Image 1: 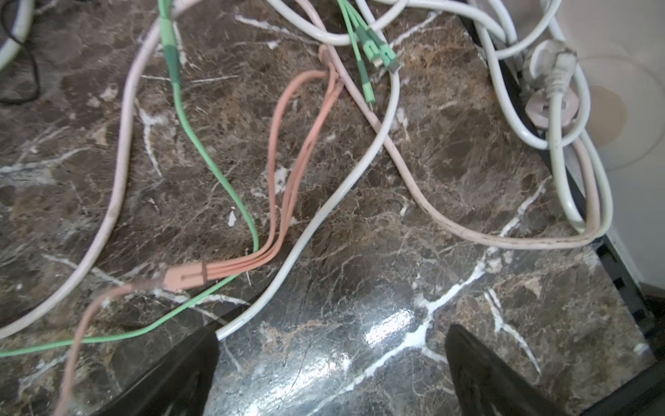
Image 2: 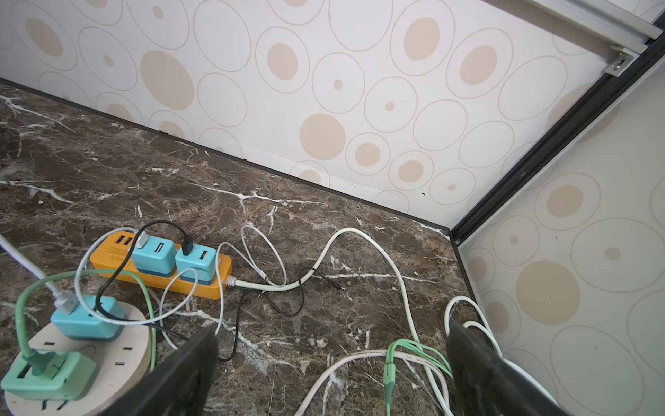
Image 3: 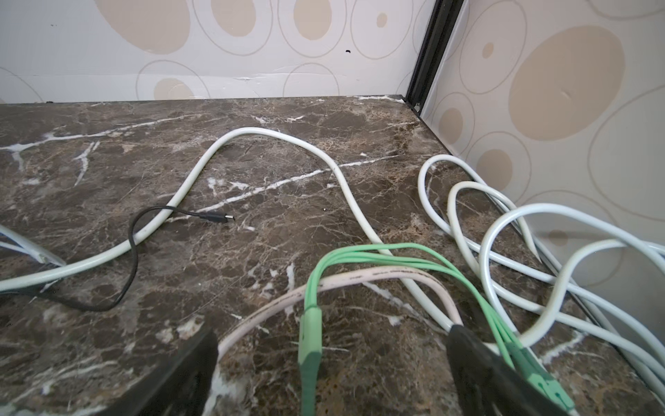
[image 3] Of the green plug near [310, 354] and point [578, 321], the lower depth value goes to the green plug near [310, 354].
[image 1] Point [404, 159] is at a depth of 19.5 cm.
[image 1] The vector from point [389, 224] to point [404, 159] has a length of 5.3 cm.
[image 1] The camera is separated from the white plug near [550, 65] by 19.3 cm.
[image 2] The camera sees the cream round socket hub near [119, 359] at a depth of 23.3 cm.
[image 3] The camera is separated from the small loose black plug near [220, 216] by 20.8 cm.
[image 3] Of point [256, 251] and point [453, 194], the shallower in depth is point [256, 251].
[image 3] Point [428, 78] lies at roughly 42.9 cm from the camera.
